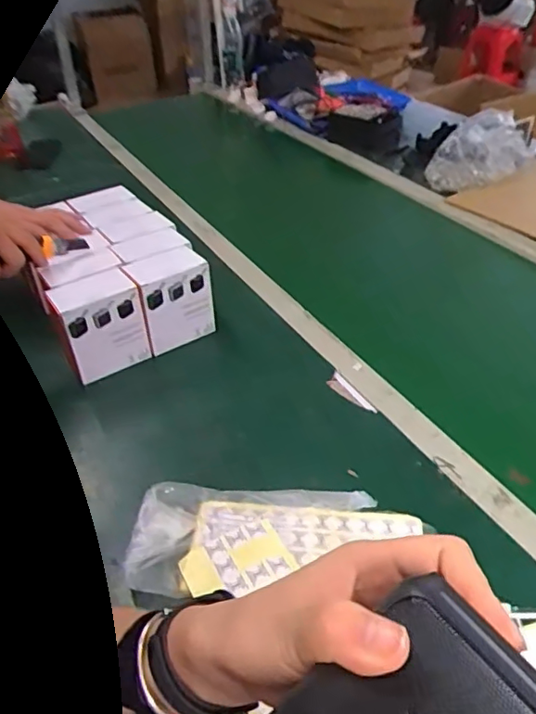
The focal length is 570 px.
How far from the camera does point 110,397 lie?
0.732m

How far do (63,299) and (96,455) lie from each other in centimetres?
19.3

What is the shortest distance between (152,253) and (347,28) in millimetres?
1993

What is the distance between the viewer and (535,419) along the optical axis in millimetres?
971

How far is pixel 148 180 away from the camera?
1328 mm

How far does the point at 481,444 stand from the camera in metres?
1.034

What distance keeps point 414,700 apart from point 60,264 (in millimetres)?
715

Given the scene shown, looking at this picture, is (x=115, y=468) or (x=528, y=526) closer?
(x=528, y=526)

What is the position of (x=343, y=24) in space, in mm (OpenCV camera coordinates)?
(323, -1422, 2443)

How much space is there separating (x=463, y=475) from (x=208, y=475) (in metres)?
0.275

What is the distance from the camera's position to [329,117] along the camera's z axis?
58.07 inches

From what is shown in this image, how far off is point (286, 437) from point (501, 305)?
22.98 inches

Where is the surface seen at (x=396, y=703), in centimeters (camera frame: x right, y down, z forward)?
(4.0, 10.8, 17.8)

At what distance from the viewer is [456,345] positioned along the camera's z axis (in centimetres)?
113.6

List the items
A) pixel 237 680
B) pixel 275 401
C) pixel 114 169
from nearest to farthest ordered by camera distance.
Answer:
pixel 237 680 → pixel 275 401 → pixel 114 169

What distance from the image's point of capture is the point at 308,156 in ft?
5.584

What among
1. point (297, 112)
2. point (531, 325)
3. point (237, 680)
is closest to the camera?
point (237, 680)

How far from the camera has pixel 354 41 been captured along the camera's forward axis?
231.5cm

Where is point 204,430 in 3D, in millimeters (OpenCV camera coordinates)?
(-76, 88, 681)

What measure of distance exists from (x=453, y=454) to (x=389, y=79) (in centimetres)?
241.9

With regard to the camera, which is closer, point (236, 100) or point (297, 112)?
point (297, 112)

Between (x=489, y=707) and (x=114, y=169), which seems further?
(x=114, y=169)

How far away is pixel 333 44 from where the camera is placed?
98.19 inches
